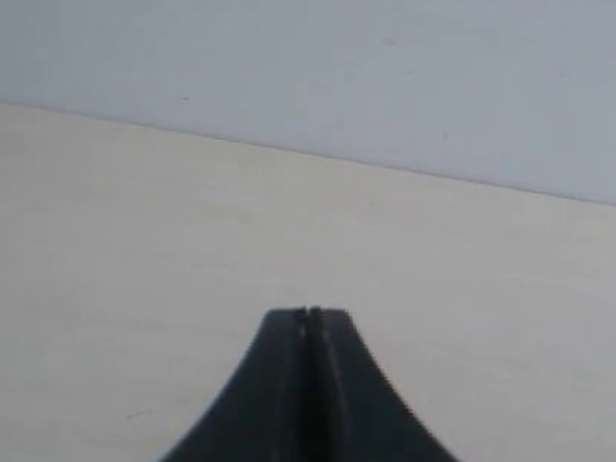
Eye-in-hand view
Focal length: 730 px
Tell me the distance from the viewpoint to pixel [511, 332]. ~0.514 meters.
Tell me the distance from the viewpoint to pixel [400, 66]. ~0.679 meters.
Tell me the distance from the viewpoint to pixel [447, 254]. ~0.595 meters.
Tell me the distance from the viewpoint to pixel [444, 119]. ~0.711 meters.
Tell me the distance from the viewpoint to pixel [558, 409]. ~0.451 meters.
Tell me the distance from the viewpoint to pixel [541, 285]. ~0.577 meters.
